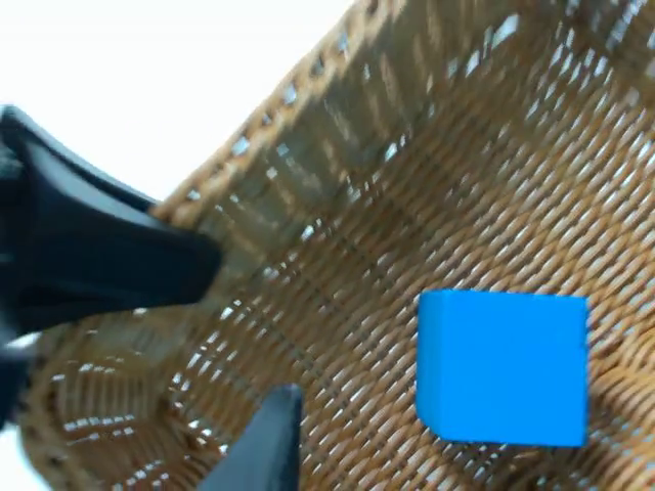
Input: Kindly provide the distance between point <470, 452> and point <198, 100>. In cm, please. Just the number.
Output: 26.5
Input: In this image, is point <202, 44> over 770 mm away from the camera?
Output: no
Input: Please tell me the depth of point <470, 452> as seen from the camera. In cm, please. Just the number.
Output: 27.5
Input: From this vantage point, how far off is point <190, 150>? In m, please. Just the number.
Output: 0.391
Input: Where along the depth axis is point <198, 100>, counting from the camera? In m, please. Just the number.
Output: 0.396
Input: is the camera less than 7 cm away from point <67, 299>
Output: no
